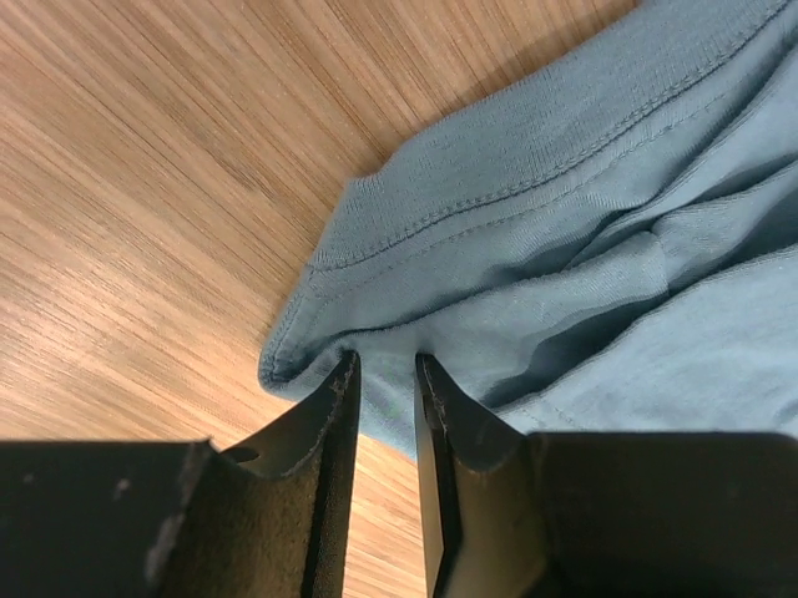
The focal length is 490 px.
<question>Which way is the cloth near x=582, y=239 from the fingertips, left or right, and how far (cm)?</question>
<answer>Roughly 5.0 centimetres right for the cloth near x=582, y=239.</answer>
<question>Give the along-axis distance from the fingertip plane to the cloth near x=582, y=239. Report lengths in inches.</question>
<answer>About 0.4 inches along the axis.</answer>
